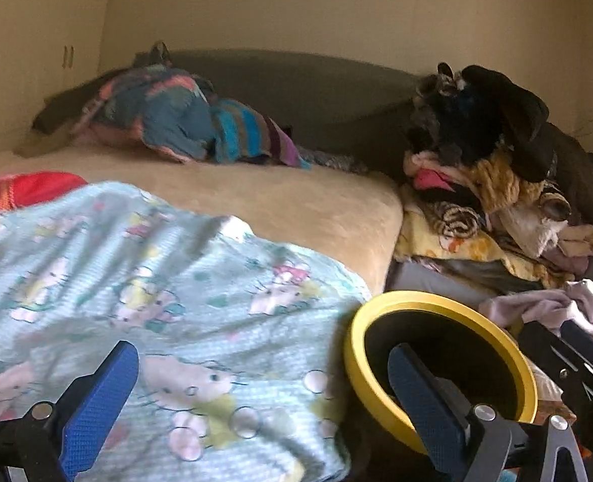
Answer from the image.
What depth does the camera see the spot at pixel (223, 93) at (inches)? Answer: 68.4 in
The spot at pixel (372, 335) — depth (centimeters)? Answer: 37.3 cm
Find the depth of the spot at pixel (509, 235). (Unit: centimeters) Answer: 92.6 cm
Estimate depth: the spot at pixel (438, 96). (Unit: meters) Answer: 1.042 m
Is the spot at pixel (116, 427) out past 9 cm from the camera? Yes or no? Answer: yes
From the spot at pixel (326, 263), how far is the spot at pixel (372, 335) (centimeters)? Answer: 16.7 cm
